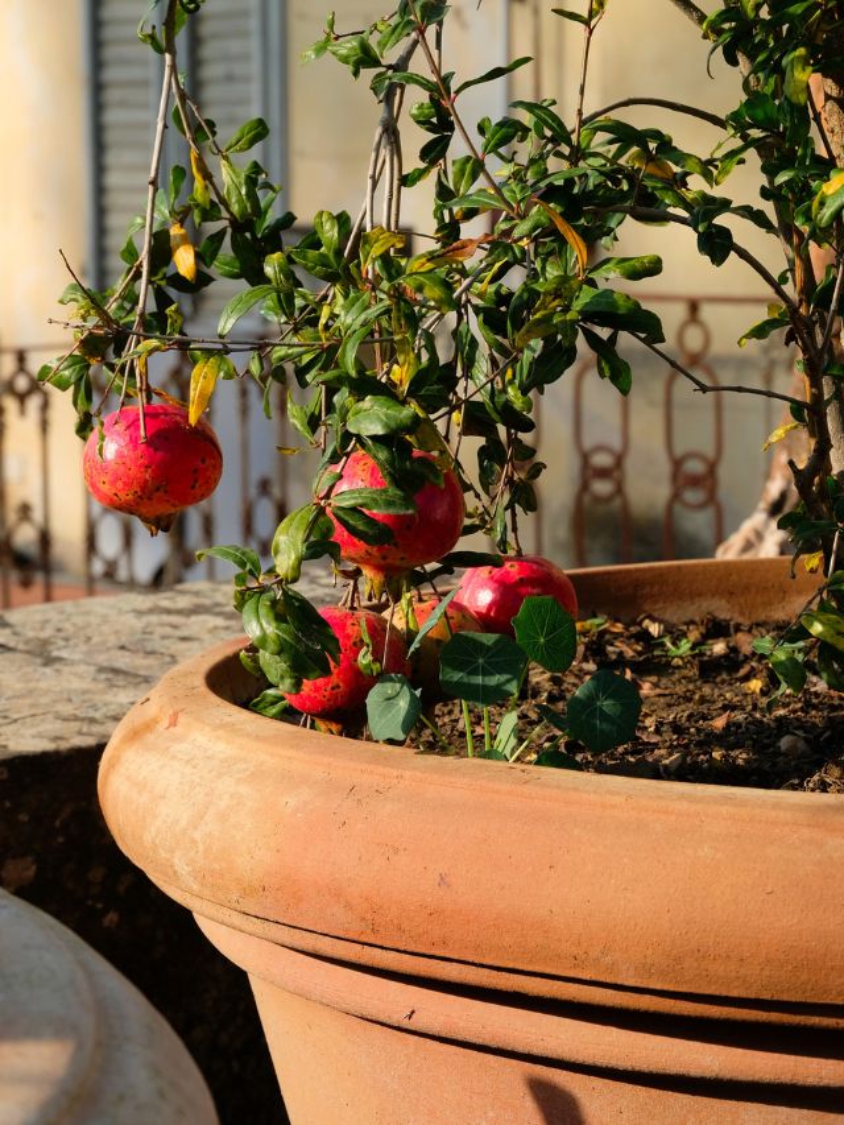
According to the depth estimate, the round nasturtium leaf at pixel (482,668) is 1.4 meters from the camera.
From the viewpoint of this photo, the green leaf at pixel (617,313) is 1.3 meters away.
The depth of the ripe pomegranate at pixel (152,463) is 1.4 meters.
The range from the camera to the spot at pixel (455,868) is 1.2 meters.
